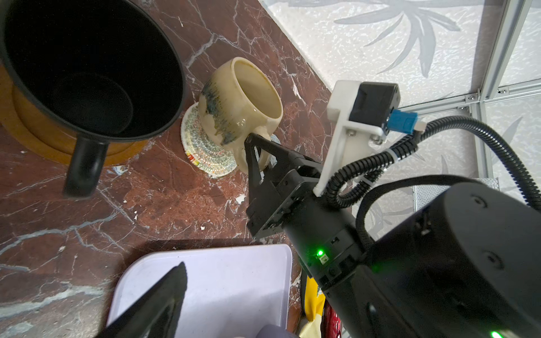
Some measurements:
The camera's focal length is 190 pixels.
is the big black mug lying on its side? no, it's upright
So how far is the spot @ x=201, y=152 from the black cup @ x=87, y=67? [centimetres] Somewhere around 13.7 cm.
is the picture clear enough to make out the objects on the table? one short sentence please yes, it's fairly sharp and evenly lit, so the main objects are easy to make out.
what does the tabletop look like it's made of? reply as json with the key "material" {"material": "marble or marble-look stone"}
